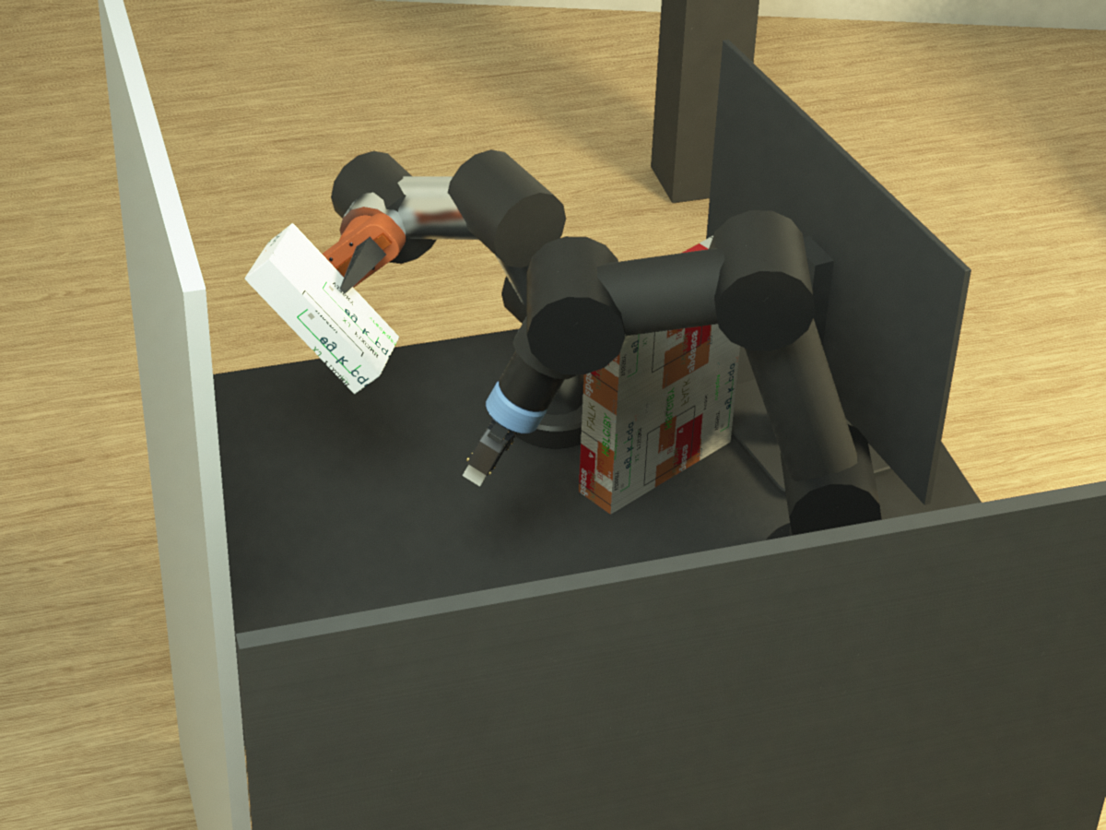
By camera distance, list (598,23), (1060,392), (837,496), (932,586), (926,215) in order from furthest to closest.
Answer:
(598,23), (926,215), (1060,392), (837,496), (932,586)

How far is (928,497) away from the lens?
8.375 ft

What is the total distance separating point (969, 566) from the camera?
2225 mm

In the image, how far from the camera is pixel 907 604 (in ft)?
7.329

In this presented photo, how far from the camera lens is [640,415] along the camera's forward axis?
2610mm

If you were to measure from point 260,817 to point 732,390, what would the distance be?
0.862 metres

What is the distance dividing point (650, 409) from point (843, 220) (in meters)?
0.311

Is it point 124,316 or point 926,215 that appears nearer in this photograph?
point 124,316

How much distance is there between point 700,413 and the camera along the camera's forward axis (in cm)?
270.0

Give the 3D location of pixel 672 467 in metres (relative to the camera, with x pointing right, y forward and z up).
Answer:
(0.144, 2.715, -0.063)

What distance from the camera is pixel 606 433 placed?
260.5cm

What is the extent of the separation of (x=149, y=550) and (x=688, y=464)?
3.908 ft

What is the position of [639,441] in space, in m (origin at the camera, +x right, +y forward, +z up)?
(0.101, 2.636, -0.031)

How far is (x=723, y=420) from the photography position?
274.6 cm

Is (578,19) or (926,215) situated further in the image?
(578,19)

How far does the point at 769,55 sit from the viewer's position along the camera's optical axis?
489.0 centimetres

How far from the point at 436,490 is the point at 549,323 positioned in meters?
0.443

